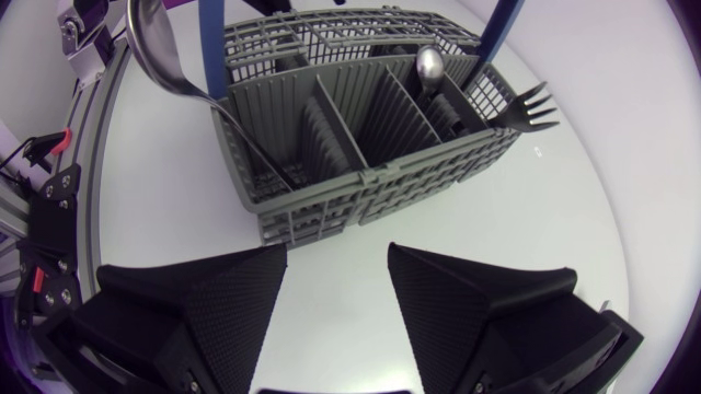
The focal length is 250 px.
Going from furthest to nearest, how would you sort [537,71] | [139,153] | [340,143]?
[537,71] → [139,153] → [340,143]

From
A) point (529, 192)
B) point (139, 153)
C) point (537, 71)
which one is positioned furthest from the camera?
point (537, 71)

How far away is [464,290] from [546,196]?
1.174 feet

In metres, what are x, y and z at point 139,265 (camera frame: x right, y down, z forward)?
(-0.190, 0.077, 0.169)

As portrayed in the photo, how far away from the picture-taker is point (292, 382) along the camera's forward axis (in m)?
0.154

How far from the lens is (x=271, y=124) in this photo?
6.92 inches

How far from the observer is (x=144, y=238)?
0.181 metres

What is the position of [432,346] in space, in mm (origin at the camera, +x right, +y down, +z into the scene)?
(31, 55, 67)

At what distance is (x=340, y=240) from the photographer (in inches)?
8.42

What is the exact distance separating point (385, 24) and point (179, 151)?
234 mm

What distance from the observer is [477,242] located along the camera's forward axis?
0.233 m

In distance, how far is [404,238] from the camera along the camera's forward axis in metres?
0.224

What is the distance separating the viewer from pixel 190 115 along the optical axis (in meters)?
0.245

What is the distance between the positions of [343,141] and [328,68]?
5.2 cm

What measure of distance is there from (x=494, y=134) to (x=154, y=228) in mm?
300

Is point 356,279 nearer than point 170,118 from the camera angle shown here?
Yes

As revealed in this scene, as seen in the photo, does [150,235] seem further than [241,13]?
No

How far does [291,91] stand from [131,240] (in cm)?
21.0

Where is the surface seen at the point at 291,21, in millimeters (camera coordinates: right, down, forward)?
(-37, -125, 158)

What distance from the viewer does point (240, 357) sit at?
66 millimetres

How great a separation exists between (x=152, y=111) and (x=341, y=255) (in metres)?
0.287

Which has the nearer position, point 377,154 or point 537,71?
point 377,154

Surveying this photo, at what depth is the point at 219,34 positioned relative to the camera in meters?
0.096
